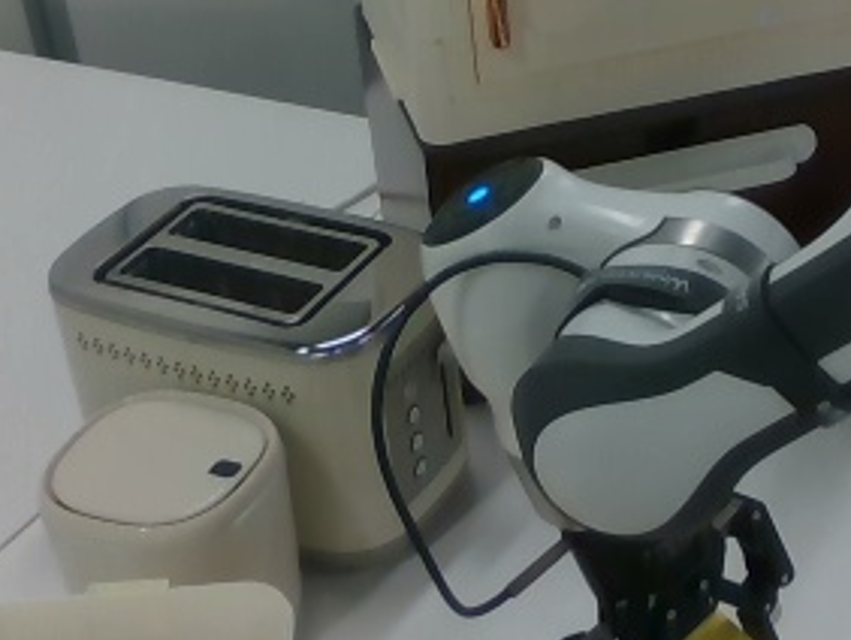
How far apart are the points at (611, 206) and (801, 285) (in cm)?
16.0
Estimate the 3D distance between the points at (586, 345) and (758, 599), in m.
0.30
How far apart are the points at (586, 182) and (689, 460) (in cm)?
16.3
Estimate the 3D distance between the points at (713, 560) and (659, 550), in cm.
6.8
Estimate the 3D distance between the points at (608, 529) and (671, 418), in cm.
6.8
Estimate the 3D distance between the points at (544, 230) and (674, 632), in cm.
25.3
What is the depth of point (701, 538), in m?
0.94
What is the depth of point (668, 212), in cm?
82.7
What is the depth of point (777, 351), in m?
0.70
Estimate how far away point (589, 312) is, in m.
0.79
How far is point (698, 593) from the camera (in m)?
0.97
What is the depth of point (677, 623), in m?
0.96
